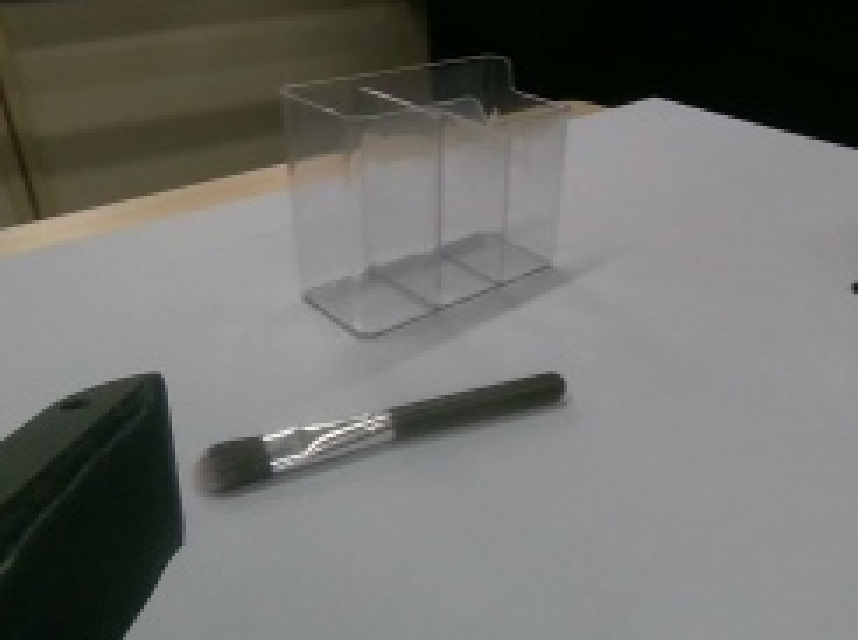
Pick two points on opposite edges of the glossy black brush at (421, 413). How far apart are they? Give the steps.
Physical size ≈ 13.8 cm
Endpoints: (203, 474), (557, 376)
Size in pixels = √((557 - 203)² + (474 - 376)²) = 367 px
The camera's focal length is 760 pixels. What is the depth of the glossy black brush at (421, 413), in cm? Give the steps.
Depth = focal length · physical size / size in pixels = 760 · 13.8 / 367 = 28.6 cm
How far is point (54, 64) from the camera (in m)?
1.334
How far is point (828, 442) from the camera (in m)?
0.290
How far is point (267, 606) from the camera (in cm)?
22.0
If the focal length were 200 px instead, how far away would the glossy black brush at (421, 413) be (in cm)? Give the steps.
Depth = focal length · physical size / size in pixels = 200 · 13.8 / 367 = 7.5 cm
